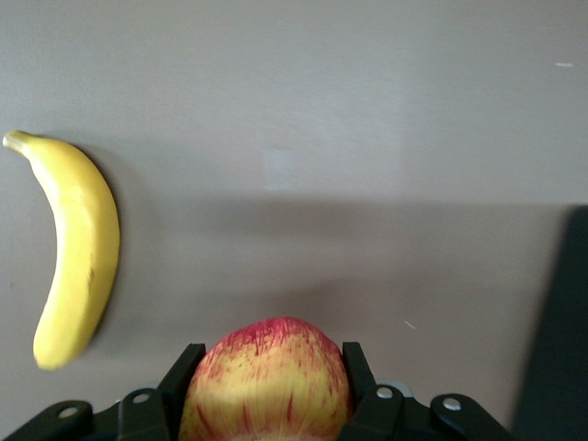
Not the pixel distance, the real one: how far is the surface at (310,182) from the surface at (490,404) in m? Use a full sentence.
Measured point to point, the surface at (310,182) and the surface at (490,404) are 0.242 m apart.

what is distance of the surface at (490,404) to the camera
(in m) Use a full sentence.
Relative to the camera, the surface at (490,404) sits at a depth of 0.299 m.

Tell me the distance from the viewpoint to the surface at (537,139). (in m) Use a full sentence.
The photo places the surface at (537,139) at a depth of 0.261 m.

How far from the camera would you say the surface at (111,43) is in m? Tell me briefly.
The surface at (111,43) is at a depth of 0.269 m.

